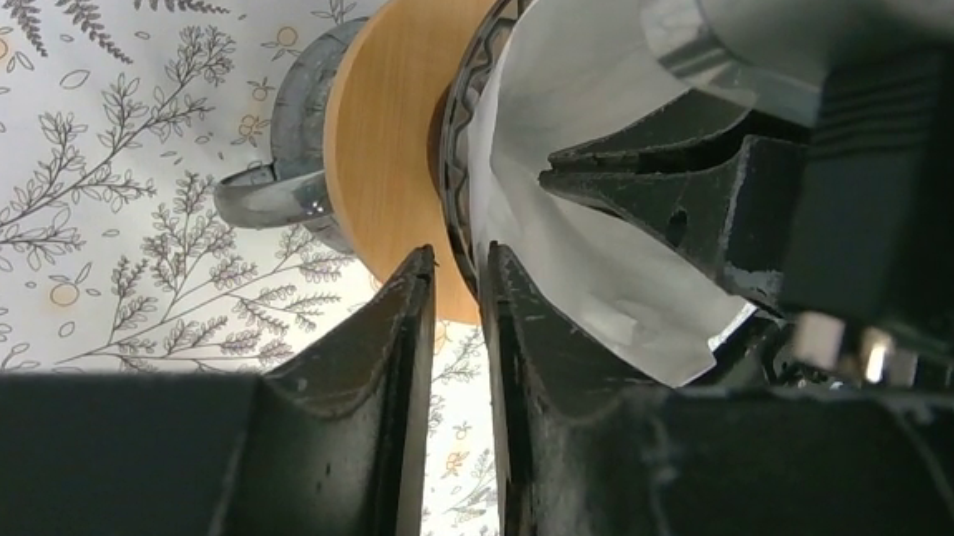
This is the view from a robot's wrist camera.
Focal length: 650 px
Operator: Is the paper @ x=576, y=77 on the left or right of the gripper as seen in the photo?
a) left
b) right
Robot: b) right
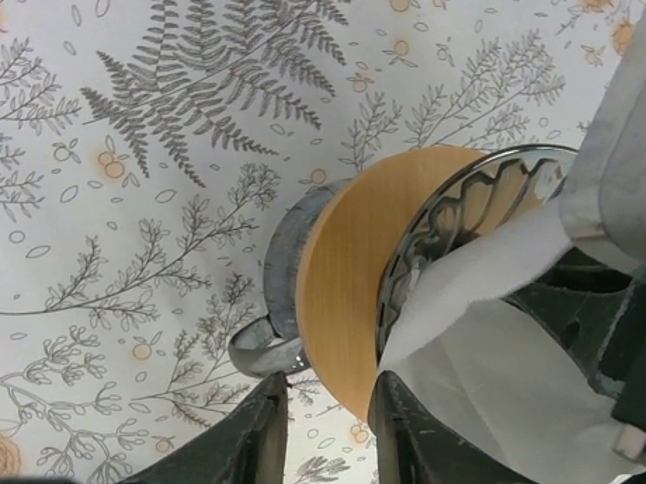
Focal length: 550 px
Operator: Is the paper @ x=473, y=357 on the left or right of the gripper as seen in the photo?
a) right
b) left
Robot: a) right
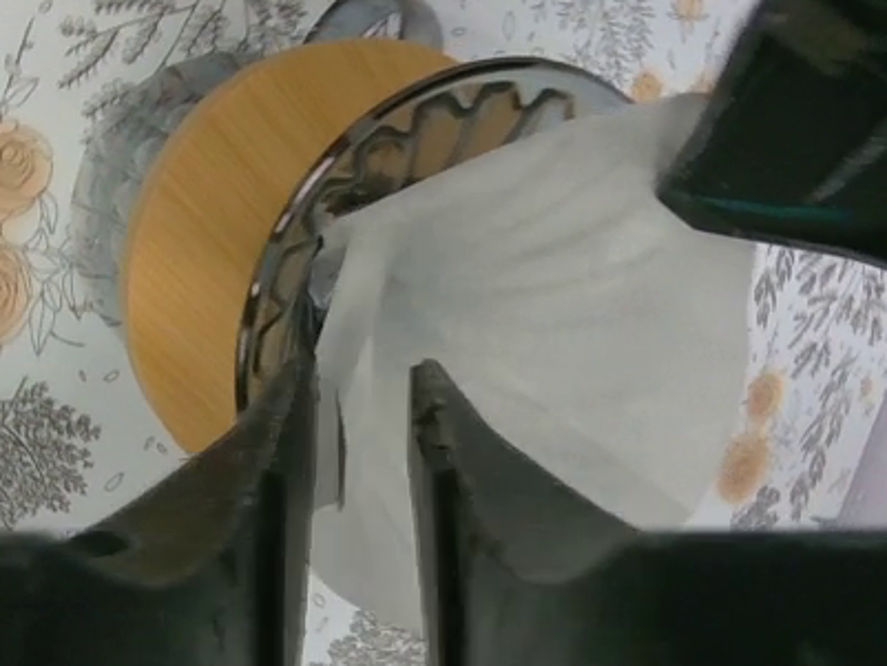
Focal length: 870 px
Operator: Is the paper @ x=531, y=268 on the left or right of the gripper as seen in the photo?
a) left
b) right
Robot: b) right
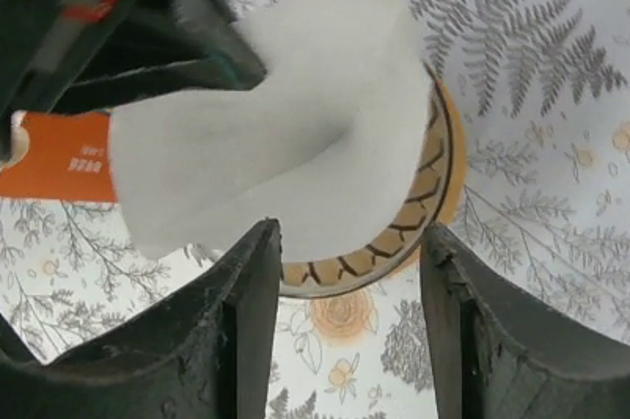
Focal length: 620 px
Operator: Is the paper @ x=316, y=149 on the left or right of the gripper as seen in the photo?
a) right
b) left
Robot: b) left
